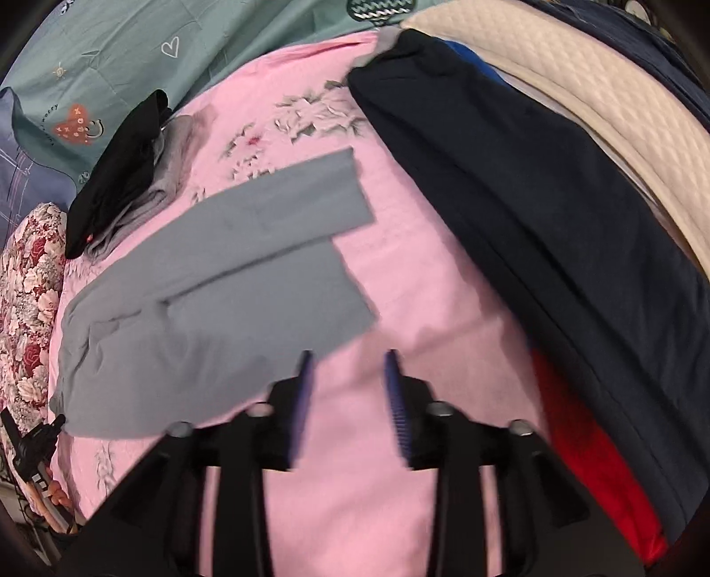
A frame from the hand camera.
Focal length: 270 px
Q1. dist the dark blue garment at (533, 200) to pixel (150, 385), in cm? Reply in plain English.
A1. The estimated distance from pixel (150, 385) to the dark blue garment at (533, 200) is 37.3 centimeters.

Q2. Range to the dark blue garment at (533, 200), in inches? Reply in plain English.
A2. Measured from the camera, the dark blue garment at (533, 200) is 6.4 inches away.

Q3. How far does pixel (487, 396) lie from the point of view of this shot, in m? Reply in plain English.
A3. The camera is separated from pixel (487, 396) by 0.137 meters.

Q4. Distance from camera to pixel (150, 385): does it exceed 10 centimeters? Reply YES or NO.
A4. YES

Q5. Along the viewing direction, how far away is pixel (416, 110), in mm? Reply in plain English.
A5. The camera is separated from pixel (416, 110) by 230 millimeters.

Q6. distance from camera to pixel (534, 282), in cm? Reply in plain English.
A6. The camera sees pixel (534, 282) at a depth of 14.3 centimeters.

